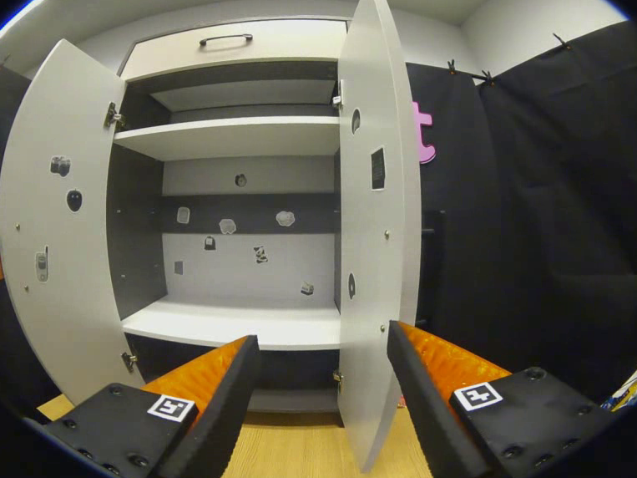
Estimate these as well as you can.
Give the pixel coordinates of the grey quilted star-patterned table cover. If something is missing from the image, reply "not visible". not visible
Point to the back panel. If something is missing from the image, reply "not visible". x=247, y=248
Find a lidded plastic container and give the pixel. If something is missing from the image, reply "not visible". not visible
